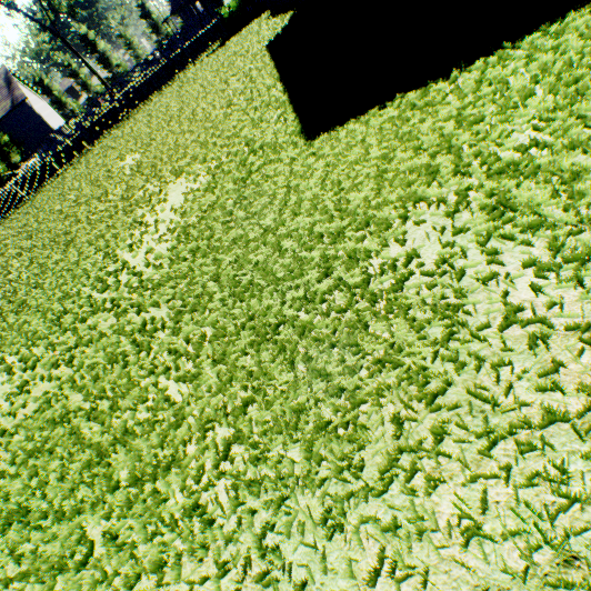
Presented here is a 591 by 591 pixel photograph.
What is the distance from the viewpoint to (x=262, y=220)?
4.19 meters

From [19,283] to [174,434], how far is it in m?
8.06

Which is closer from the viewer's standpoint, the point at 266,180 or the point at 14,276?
the point at 266,180

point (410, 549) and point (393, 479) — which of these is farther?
point (393, 479)

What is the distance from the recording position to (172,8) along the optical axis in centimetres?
5295

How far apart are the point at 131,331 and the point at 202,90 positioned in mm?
11560

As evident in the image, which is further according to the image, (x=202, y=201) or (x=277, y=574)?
(x=202, y=201)

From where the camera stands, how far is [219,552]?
2115mm

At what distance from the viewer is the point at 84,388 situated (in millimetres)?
3983

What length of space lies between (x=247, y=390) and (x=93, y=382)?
212 centimetres

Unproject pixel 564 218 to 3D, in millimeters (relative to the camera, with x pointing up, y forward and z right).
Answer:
(482, 2209, 1656)

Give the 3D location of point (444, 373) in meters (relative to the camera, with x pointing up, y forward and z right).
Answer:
(-0.43, 2.05, 0.84)

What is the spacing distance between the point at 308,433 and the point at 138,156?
11.6 m

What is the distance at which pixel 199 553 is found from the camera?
211cm

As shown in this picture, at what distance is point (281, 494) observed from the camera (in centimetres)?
215

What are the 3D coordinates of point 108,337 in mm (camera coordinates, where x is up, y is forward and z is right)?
(-504, 4384, -2326)

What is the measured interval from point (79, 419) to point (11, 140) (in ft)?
156

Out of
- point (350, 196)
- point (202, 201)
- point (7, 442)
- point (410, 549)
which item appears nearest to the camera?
point (410, 549)

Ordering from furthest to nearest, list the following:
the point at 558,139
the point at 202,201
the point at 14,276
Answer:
the point at 14,276
the point at 202,201
the point at 558,139

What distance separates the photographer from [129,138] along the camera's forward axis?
14151mm

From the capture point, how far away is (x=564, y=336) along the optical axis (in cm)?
189

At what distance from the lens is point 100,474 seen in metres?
2.91

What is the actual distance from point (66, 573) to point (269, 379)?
198 cm
